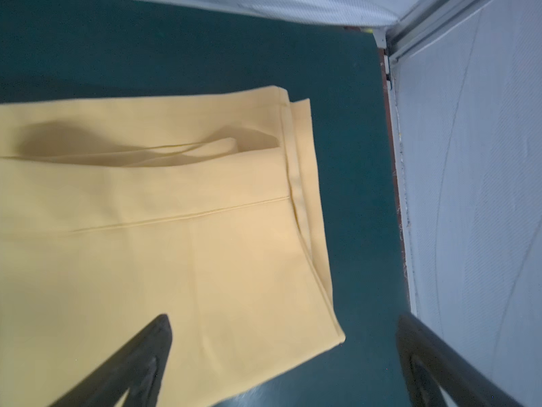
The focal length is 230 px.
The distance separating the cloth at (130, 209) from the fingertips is 0.120 meters.
